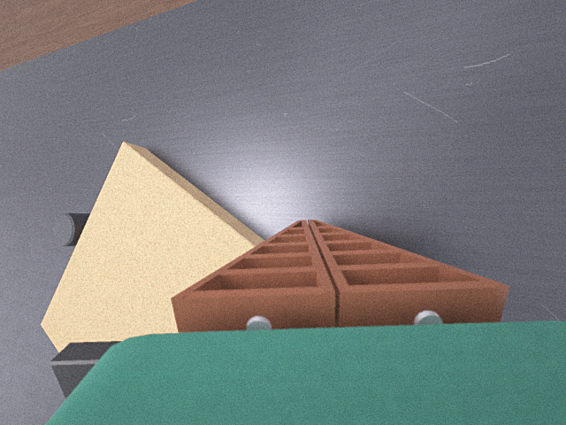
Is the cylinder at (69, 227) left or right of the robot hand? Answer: Left
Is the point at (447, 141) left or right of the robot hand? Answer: Right
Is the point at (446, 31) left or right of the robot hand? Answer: Right
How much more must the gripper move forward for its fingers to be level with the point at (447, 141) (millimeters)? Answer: 10 millimeters
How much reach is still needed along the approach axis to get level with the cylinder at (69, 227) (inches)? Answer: 2.6 inches
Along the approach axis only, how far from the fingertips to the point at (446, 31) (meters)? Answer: 0.029 meters
